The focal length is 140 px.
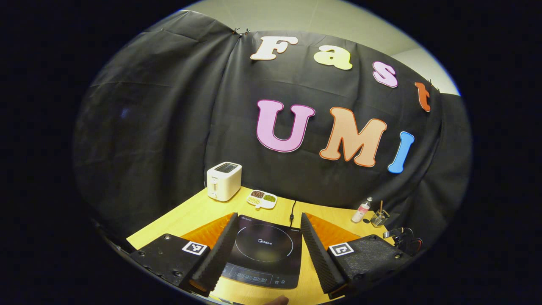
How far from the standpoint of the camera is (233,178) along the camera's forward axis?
0.628 metres

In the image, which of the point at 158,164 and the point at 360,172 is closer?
the point at 158,164

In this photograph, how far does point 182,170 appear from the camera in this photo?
2.119ft

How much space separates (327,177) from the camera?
2.245 ft

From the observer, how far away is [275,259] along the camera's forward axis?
28.9 cm

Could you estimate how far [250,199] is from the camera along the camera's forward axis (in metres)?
0.665

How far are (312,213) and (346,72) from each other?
2.977 ft

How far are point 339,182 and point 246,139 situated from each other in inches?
23.26

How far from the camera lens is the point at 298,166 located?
27.80 inches

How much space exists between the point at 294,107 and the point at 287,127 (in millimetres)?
123

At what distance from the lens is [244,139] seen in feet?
2.405

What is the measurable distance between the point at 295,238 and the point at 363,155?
565 mm

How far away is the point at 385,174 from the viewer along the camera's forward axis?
23.36 inches

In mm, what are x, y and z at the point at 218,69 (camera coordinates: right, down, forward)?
(-332, -617, 633)

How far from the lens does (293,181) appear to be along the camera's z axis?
2.401 ft

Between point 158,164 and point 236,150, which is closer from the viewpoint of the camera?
point 158,164

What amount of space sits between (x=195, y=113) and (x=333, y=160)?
2.625ft

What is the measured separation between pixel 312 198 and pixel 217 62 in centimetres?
112.5

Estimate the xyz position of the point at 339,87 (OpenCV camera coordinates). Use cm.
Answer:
(36.2, -41.4, 56.5)

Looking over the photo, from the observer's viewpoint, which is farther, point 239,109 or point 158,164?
point 239,109

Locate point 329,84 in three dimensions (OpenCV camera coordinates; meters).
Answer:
(0.309, -0.434, 0.575)
